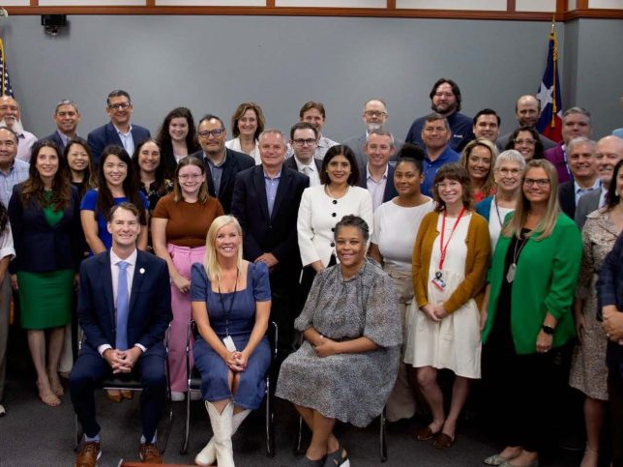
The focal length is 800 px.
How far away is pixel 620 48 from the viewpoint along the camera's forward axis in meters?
8.05

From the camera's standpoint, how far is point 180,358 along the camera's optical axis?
466 centimetres

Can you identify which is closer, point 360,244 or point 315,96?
point 360,244

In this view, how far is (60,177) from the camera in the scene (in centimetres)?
470

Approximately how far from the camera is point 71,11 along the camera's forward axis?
309 inches

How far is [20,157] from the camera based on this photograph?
5.93m

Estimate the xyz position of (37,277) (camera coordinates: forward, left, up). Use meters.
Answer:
(4.68, 1.64, -0.26)

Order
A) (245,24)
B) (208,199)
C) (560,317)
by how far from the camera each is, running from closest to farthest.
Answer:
(560,317) → (208,199) → (245,24)

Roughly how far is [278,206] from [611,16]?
4.83 meters

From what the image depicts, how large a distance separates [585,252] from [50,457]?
2877 mm

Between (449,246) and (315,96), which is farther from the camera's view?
(315,96)

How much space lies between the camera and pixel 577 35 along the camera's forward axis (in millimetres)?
8055

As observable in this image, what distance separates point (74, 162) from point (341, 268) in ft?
6.14

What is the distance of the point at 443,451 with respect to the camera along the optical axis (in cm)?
437

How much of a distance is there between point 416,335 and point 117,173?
1.97 metres

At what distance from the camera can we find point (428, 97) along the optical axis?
8.35 metres

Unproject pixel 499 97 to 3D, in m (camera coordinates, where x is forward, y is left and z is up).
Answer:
(8.42, -1.92, 1.40)

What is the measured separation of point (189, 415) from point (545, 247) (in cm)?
200

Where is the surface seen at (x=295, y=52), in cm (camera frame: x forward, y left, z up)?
(816, 16, 184)

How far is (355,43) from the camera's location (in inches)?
323

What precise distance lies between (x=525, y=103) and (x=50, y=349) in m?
3.94

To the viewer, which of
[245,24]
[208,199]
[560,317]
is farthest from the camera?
[245,24]

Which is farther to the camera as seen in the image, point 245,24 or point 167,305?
point 245,24
